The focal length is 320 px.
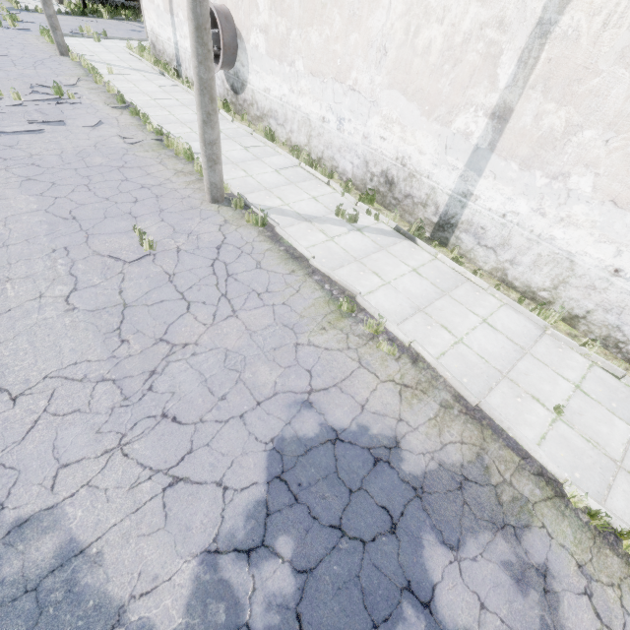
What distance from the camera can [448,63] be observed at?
702 centimetres

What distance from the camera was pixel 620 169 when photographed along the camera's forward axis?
18.4 feet

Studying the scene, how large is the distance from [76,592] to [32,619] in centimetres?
35

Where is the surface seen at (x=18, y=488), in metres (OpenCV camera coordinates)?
(-3.48, 2.04, 3.69)

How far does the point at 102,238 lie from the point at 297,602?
750 cm

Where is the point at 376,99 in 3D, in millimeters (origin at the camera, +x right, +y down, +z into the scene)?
(1695, -5927, 8680)

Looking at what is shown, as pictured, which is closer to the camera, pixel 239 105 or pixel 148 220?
pixel 148 220

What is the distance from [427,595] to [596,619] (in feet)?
6.52

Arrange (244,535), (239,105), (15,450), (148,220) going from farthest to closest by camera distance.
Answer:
(239,105) > (148,220) > (15,450) > (244,535)

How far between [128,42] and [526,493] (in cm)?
2845

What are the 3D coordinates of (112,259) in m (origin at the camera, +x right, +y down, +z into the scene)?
(-4.22, -1.16, 6.57)

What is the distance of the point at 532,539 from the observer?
4.09 metres

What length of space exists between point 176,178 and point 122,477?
8279 mm

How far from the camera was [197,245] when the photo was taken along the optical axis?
7285mm

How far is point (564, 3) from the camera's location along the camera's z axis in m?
5.36

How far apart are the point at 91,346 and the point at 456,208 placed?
8.54 meters

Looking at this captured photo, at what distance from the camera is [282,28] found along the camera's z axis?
1025cm

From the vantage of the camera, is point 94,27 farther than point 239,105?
Yes

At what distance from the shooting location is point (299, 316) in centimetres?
621

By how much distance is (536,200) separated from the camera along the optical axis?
6.74 metres

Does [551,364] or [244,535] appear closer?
[244,535]

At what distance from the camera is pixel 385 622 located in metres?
3.35

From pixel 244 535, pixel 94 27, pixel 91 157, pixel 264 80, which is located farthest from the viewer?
pixel 94 27
